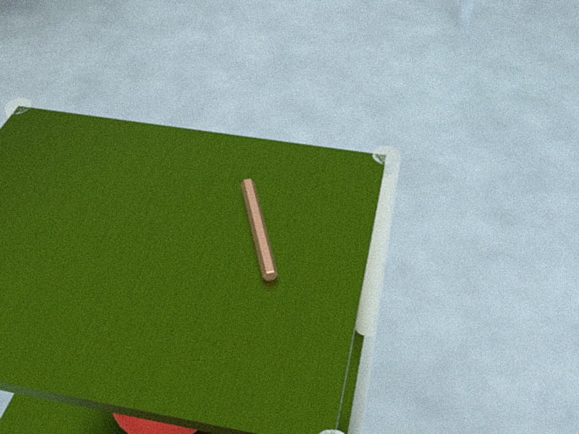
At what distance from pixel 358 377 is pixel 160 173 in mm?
321

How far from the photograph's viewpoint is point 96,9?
1.482 metres

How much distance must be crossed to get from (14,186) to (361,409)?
43.1 centimetres

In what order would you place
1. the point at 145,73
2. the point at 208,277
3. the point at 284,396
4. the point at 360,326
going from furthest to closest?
the point at 145,73, the point at 360,326, the point at 208,277, the point at 284,396

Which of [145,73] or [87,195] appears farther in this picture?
[145,73]

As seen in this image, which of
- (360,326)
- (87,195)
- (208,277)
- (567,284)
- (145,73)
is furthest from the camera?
(145,73)

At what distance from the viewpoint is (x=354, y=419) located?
75.5cm

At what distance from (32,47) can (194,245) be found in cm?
109.5

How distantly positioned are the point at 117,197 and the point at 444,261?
2.027 ft

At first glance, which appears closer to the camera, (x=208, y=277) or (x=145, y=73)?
(x=208, y=277)

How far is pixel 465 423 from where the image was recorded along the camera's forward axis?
32.15 inches

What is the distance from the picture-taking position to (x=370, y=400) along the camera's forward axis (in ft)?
2.750

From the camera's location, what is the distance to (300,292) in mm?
415

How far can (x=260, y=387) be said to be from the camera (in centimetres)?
37.1

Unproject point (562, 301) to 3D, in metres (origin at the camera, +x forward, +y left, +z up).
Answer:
(0.938, -0.363, -0.113)

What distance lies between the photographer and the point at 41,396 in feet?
1.235

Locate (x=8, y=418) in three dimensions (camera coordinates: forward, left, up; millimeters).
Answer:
(587, 234, -168)

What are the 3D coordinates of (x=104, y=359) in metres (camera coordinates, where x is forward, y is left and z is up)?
(0.384, 0.101, -0.078)

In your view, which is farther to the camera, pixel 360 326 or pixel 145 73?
pixel 145 73

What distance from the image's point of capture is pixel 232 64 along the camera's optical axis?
133.5 cm

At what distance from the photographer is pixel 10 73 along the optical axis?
1.318 metres

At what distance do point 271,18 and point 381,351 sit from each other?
0.821 metres

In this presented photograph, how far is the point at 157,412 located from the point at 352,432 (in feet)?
1.500
